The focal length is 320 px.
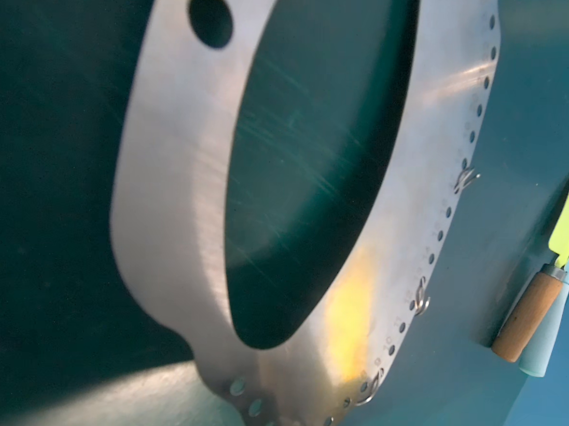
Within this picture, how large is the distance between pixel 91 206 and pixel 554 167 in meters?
0.283

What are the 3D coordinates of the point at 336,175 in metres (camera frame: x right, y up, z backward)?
(0.017, 0.010, -0.107)

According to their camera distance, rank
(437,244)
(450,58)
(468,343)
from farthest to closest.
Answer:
(468,343) → (437,244) → (450,58)

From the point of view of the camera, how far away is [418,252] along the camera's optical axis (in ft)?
0.484

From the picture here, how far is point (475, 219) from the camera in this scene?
17.6 centimetres

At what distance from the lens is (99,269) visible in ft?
0.243

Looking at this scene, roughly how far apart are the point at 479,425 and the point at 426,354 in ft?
0.921

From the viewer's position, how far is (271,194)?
0.095 m

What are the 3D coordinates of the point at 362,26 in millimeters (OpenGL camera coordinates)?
(22, 47, -98)

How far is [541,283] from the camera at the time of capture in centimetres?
26.0

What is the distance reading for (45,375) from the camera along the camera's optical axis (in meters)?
0.072

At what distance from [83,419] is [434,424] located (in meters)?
0.282

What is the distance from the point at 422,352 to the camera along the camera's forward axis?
0.621 feet

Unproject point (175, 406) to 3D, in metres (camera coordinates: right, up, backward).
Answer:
(-0.033, -0.055, -0.094)

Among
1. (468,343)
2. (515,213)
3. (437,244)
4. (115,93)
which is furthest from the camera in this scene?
(468,343)

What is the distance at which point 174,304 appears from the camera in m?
0.085

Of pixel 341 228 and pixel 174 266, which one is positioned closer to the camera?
pixel 174 266

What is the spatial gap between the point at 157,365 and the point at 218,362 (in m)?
0.019

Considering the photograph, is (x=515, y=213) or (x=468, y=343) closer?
(x=515, y=213)

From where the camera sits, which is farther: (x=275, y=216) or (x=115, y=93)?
(x=275, y=216)

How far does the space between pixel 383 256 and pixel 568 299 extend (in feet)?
1.779

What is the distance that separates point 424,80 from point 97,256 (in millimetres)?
112

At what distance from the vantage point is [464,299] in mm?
204
